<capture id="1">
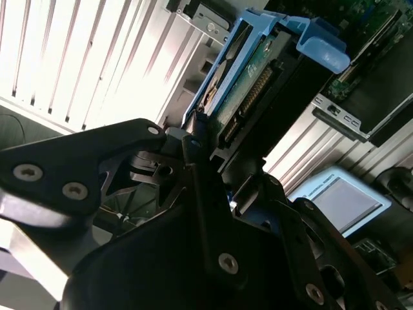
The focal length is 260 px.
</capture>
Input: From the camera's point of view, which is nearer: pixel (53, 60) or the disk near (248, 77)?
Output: the disk near (248, 77)
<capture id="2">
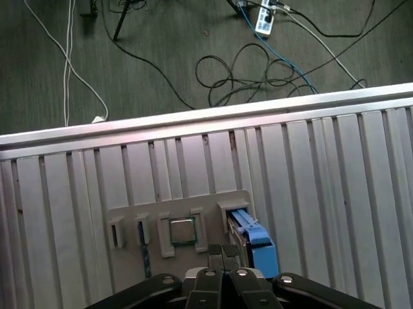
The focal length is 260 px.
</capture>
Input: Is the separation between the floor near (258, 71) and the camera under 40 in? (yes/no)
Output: no
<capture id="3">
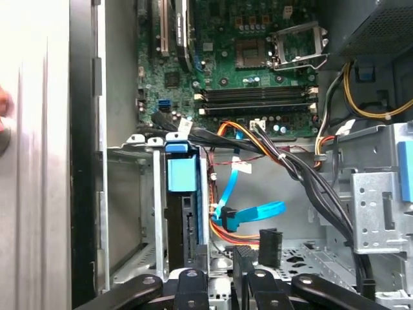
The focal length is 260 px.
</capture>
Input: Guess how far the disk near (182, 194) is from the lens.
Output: 8.4 in
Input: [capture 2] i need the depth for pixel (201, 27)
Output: 48.8 in
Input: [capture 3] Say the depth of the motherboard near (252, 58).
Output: 14.0 in
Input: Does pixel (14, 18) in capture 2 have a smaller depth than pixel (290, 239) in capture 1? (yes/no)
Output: no
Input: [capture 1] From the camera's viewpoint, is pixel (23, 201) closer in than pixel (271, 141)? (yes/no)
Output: yes
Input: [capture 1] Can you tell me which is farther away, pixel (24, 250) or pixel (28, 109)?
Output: pixel (28, 109)
